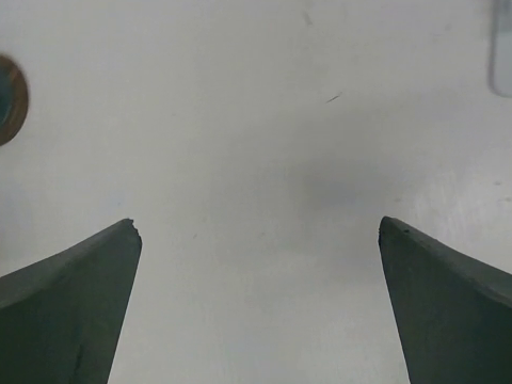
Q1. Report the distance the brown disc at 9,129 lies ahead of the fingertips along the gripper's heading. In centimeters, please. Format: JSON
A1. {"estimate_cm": 20.6}

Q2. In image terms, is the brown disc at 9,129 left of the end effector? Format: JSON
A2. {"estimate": true}

